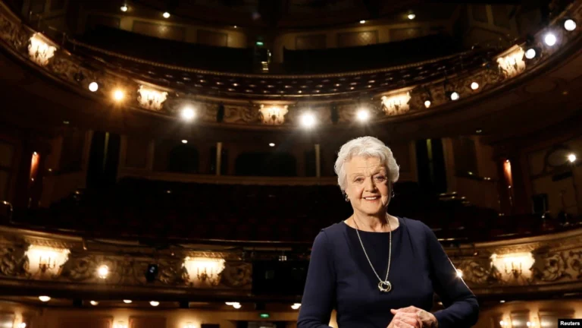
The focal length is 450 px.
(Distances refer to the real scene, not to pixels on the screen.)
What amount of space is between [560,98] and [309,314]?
26.3ft

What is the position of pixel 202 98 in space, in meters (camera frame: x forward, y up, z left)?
(8.68, 1.28, 1.72)

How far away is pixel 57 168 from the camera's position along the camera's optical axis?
9.52 m

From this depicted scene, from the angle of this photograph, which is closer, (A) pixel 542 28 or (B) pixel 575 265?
(B) pixel 575 265

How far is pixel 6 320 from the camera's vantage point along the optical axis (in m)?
5.76

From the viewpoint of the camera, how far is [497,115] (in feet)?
26.3

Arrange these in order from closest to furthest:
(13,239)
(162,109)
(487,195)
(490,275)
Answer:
1. (13,239)
2. (490,275)
3. (162,109)
4. (487,195)

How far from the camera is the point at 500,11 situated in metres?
11.4

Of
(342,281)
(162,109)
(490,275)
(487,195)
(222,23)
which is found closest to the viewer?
(342,281)

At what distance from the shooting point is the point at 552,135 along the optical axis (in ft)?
28.0

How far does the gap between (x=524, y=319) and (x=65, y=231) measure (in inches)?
252

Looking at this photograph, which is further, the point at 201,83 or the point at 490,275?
the point at 201,83

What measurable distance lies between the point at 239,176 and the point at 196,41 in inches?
197

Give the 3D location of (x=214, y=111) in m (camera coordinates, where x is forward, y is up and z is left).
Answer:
(8.74, 1.03, 1.49)

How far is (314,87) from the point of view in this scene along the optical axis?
10.3m

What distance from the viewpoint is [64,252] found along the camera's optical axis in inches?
218

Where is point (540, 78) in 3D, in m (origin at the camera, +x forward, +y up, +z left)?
(6.70, 1.28, -3.75)

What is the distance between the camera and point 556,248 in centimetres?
564

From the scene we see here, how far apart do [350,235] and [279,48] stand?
1293 centimetres

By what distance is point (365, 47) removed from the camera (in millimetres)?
12391

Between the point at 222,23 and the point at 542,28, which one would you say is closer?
the point at 542,28

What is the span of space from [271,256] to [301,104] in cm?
376

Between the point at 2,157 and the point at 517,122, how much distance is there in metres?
9.60
